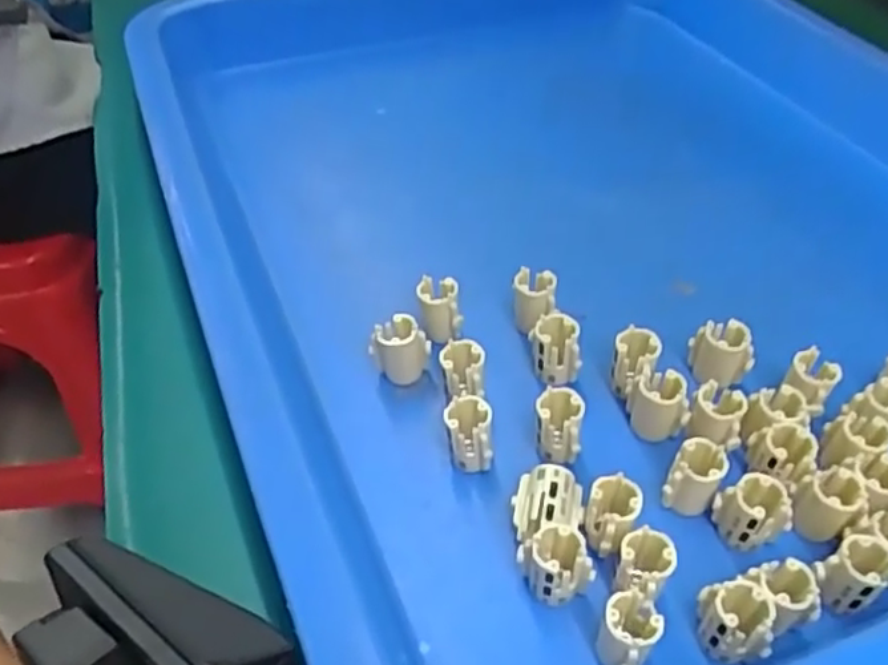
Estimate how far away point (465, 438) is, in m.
0.24
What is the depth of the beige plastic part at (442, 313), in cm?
28.5
